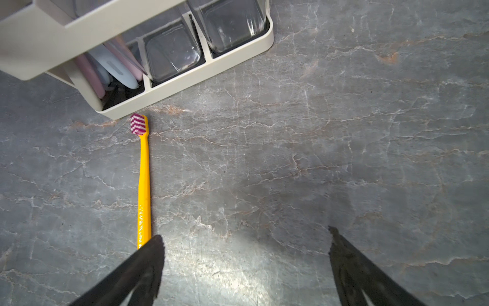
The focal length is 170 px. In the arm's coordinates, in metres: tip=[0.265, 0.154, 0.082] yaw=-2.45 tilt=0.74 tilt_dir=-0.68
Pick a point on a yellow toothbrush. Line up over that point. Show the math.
Yellow toothbrush: pixel (144, 185)
Where the gripper would land: (259, 226)
Offset right in the picture ≈ -0.124 m
Offset up in the picture ≈ 0.035 m
Picture right, in the arm's axes = (cos(yaw), sin(yaw)) = (cos(-2.45), sin(-2.45)) = (-0.770, -0.638)
Picture up, in the arm's axes = (-sin(yaw), cos(yaw)) = (0.638, -0.770)
Move = offset right × picture right + offset up × picture up = -0.124 × (-0.770, -0.638) + 0.035 × (0.638, -0.770) = (0.118, 0.052) m
Goal = tip + move = (0.265, 0.154) + (0.118, 0.052) = (0.383, 0.206) m
Length of the move = √(0.118² + 0.052²) = 0.129 m
Lined up before moving (within 0.02 m)? 0.129 ≥ 0.02, so no
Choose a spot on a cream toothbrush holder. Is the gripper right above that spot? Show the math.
Cream toothbrush holder: pixel (185, 79)
Where the gripper would land: (259, 226)
Offset right in the picture ≈ -0.083 m
Offset up in the picture ≈ 0.146 m
Picture right, in the arm's axes = (cos(yaw), sin(yaw)) = (cos(-2.45), sin(-2.45)) = (-0.770, -0.638)
Picture up, in the arm's axes = (-sin(yaw), cos(yaw)) = (0.638, -0.770)
Move = offset right × picture right + offset up × picture up = -0.083 × (-0.770, -0.638) + 0.146 × (0.638, -0.770) = (0.157, -0.059) m
Goal = tip + move = (0.265, 0.154) + (0.157, -0.059) = (0.422, 0.095) m
Length of the move = √(0.157² + (-0.059)²) = 0.168 m
Lined up (within 0.02 m)? 0.168 ≥ 0.02, so no
